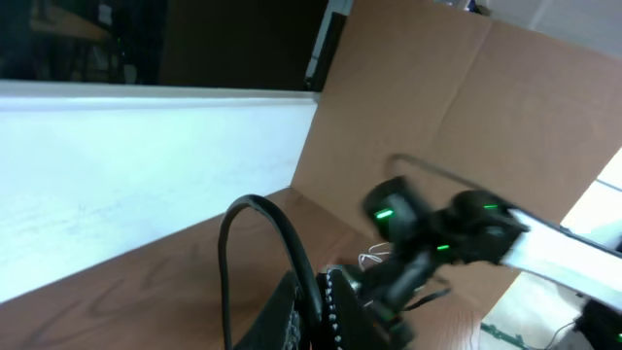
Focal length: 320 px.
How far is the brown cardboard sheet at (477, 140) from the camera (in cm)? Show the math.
Real size ≈ 80.0 cm
Edge pixels: (322, 95), (595, 175)
Size in the image = sqrt((595 - 322)^2 + (175 - 95)^2) = 284 px
Distance from the camera = focal length * real size / size in the image = 320 * 80.0 / 284 = 90.1 cm
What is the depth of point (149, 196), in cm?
70.5
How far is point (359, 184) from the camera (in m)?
1.13
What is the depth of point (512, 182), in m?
0.88
